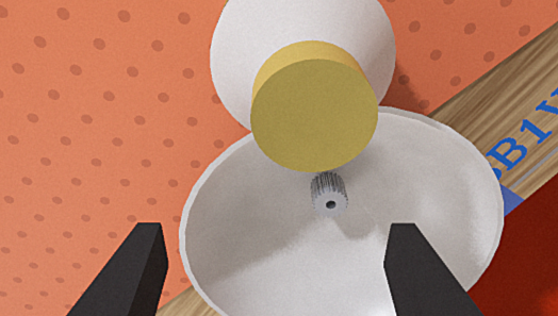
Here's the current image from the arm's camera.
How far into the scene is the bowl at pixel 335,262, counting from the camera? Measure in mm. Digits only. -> 278
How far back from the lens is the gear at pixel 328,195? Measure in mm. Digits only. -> 228
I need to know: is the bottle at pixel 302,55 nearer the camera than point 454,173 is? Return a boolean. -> true
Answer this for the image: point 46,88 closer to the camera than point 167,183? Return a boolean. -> true
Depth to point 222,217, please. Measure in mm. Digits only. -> 239
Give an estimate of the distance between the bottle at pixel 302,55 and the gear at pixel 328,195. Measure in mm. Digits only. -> 145
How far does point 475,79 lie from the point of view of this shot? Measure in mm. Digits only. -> 216
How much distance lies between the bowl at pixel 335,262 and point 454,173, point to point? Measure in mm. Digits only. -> 100
